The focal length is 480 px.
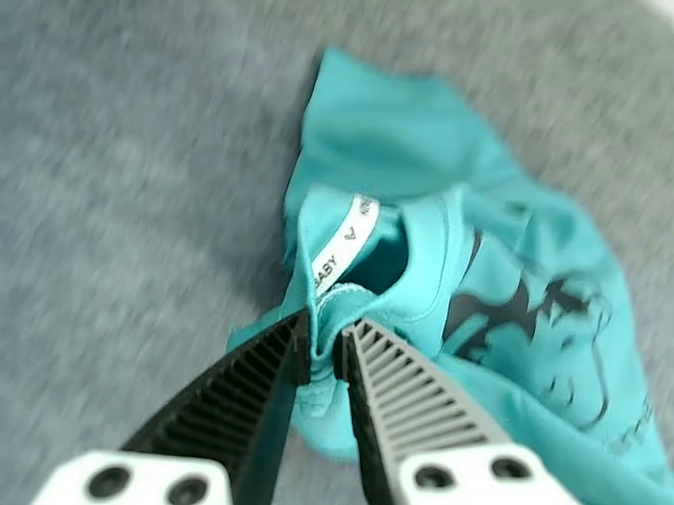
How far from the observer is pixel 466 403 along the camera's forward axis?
0.092 metres

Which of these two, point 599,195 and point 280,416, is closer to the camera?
point 280,416

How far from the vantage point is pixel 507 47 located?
0.249 m

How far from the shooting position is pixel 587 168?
0.263m

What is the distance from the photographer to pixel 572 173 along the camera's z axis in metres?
0.262

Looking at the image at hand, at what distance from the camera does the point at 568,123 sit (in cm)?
25.9

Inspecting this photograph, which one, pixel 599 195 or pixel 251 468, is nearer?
pixel 251 468

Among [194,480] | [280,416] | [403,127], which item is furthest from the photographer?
[403,127]

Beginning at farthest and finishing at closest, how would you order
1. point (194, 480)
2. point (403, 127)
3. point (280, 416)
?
point (403, 127) > point (280, 416) > point (194, 480)

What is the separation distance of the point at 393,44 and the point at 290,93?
5.7cm

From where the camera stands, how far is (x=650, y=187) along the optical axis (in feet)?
0.893

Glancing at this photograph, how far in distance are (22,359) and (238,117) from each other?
15.1 centimetres

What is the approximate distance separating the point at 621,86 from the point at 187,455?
0.288 metres

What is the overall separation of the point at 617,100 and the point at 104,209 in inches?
10.78

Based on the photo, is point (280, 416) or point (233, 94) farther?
point (233, 94)

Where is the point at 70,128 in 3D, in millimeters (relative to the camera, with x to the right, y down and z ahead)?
(-117, -54, 219)

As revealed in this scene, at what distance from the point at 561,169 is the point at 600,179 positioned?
0.025 m

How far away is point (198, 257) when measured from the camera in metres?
0.236

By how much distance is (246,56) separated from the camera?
0.226 m

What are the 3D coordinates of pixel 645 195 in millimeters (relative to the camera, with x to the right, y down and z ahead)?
(179, -30, 272)

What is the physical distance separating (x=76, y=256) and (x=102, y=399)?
68mm

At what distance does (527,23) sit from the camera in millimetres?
250

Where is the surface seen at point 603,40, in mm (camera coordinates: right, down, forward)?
(150, -113, 260)
